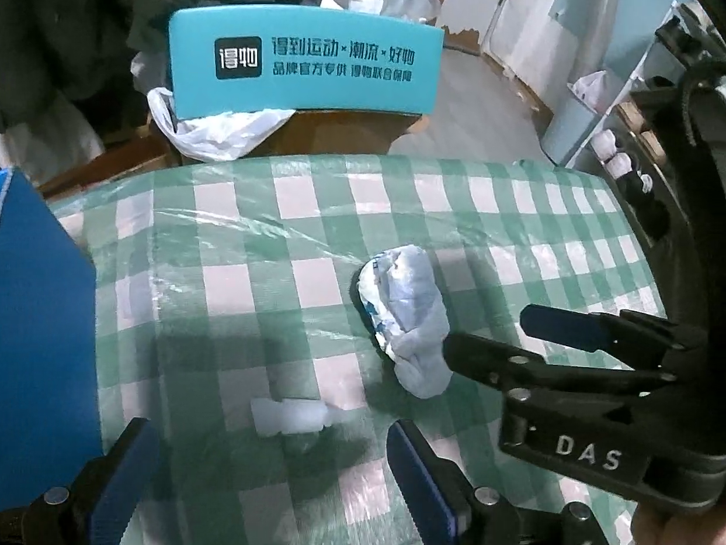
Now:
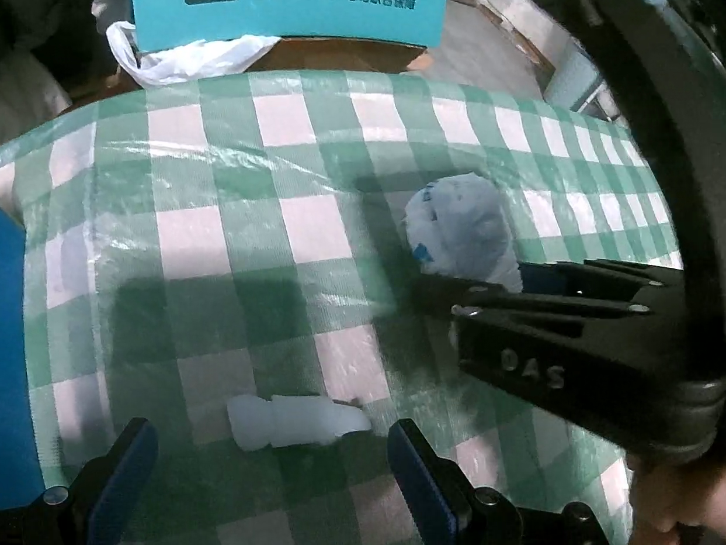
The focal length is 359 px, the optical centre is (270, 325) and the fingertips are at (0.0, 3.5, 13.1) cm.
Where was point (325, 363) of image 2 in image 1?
[321, 378]
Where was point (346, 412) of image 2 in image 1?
[335, 413]
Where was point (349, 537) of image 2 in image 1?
[336, 507]
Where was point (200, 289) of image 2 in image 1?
[233, 323]
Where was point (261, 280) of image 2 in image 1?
[277, 319]
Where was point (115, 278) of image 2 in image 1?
[173, 312]
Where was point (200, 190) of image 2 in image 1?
[233, 251]
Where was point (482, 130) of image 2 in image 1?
[455, 198]
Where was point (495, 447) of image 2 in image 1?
[456, 447]
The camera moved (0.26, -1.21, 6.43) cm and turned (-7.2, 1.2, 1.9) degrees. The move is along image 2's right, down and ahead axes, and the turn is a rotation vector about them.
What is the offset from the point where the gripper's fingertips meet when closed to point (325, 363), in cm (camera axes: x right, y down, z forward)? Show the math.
Match in image 1: (321, 378)
Lens distortion: small
With the camera's turn undone = (321, 378) rotated by (7.2, -1.2, -1.9) degrees = (314, 331)
Disparity in y = 331 − 363 = -32 px
Pixels from centre = 331 − 325 = 6 px
Depth = (focal length × move down − pixels from centre × move ahead) ÷ disparity = (359 × (-1.21) − 6 × 6.43) ÷ (-32) = (-434.39 − 38.58) ÷ (-32) = -472.97 ÷ (-32) = 14.8 cm
Right of the camera = (x − centre x) × depth ÷ focal length = (325 − 270) × 14.8 ÷ 359 = 2.3 cm
Down from the camera = (y − centre y) × depth ÷ focal length = (363 − 325) × 14.8 ÷ 359 = 1.6 cm
From the fingertips = (right, down, depth) − fingertips = (2.3, 1.6, 14.8) − (0.0, 3.5, 13.1) = (2.3, -1.9, 1.7) cm
Is that point where the fingertips would close? no
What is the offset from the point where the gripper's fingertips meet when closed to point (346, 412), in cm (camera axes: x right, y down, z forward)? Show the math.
Match in image 1: (335, 413)
Lens distortion: small
With the camera's turn undone = (335, 413) rotated by (7.2, -1.2, -1.9) degrees = (328, 364)
Disparity in y = 364 − 412 = -48 px
Pixels from centre = 364 − 325 = 39 px
Depth = (focal length × move down − pixels from centre × move ahead) ÷ disparity = (359 × (-1.21) − 39 × 6.43) ÷ (-48) = (-434.39 − 250.77) ÷ (-48) = -685.16 ÷ (-48) = 14.3 cm
Right of the camera ≈ 3.1 cm
Down from the camera ≈ 3.6 cm
From the fingertips = (right, down, depth) − fingertips = (3.1, 3.6, 14.3) − (0.0, 3.5, 13.1) = (3.1, 0.1, 1.2) cm
Is that point where the fingertips would close? maybe
